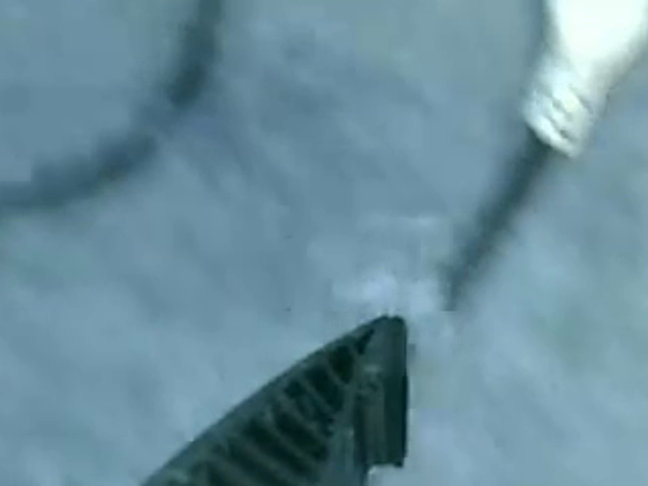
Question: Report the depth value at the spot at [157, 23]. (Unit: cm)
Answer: 20.7

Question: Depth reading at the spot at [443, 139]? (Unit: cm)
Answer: 19.1

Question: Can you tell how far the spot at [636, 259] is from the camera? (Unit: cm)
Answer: 18.0

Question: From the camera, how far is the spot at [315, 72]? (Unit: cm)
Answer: 19.8

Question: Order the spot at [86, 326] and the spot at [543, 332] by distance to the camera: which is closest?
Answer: spot at [543, 332]

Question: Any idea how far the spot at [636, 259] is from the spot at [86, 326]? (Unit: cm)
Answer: 12.0

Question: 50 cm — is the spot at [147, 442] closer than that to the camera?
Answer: Yes

